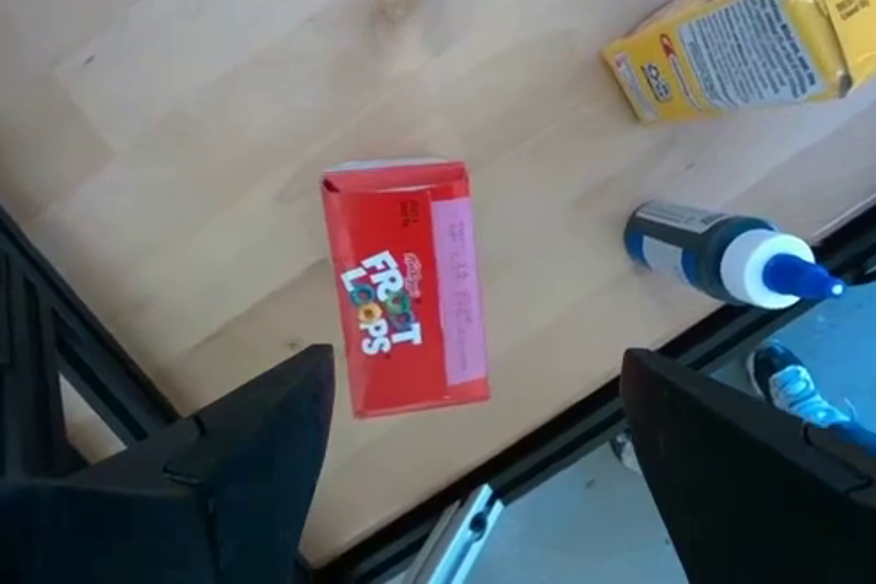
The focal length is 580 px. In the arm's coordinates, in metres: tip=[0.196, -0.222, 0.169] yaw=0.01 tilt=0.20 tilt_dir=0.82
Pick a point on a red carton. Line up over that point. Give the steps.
Red carton: pixel (404, 289)
Going straight down, the gripper lands at: (433, 299)
Error right in the image ≈ -0.008 m
Error up in the image ≈ 0.003 m
Image right, in the arm's axes = (cos(yaw), sin(yaw)) = (cos(0.01), sin(0.01)) = (1.000, 0.010)
Image up, in the arm's axes = (-sin(yaw), cos(yaw)) = (-0.010, 1.000)
Move = error right · image right + error up · image up = -0.008 · (1.000, 0.010) + 0.003 · (-0.010, 1.000) = (-0.008, 0.003) m
Goal = tip + move = (0.196, -0.222) + (-0.008, 0.003) = (0.188, -0.219) m
Distance to move = √((-0.008)² + 0.003²) = 0.009 m
Lined up before the move (within 0.02 m)? 0.009 < 0.02, so yes
